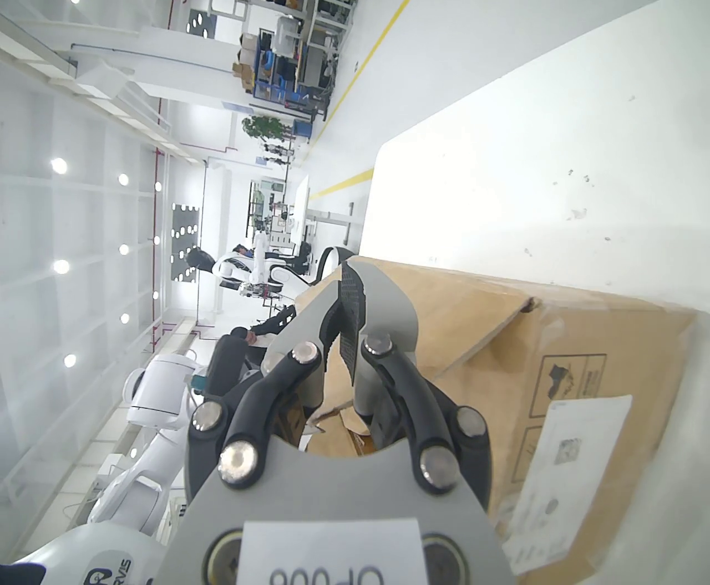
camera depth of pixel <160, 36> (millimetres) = 4261
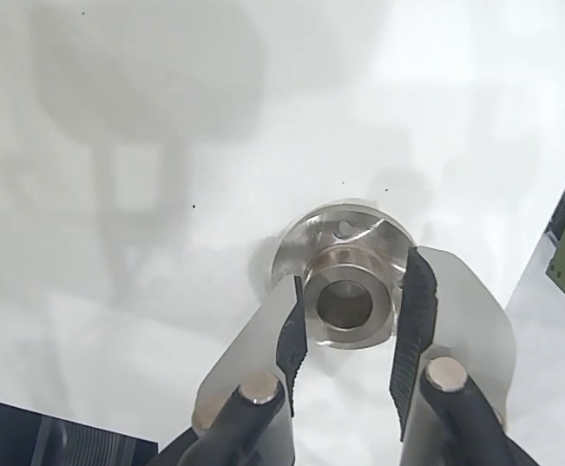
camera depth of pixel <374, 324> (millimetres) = 131
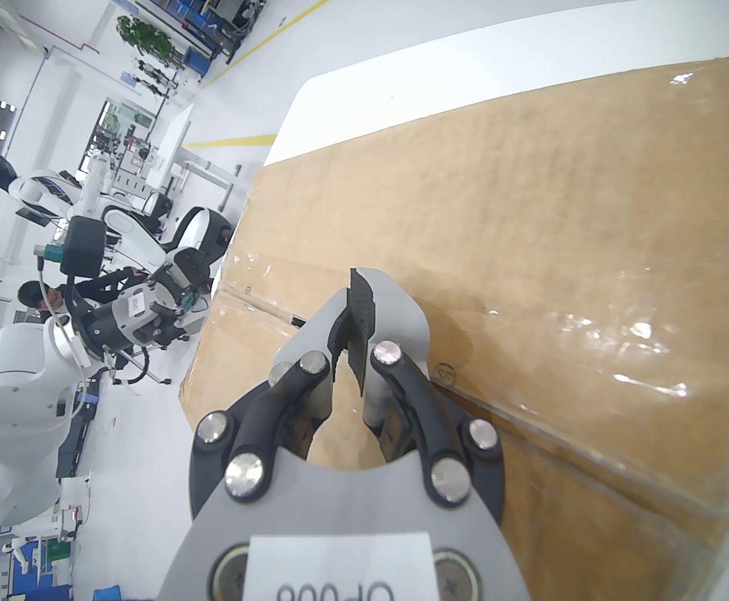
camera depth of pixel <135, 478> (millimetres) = 2281
